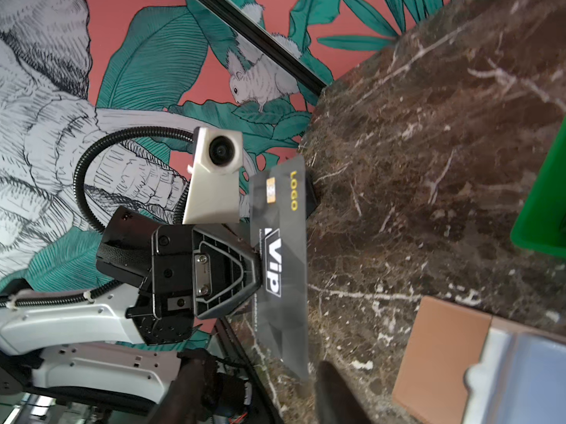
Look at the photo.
**Is the tan card holder at pixel 437,356 located on the left relative to the gripper in this image? Return a boolean.**
False

**What advance is still needed to bring the fingertips level with the tan card holder at pixel 437,356? Round it.**
10 centimetres

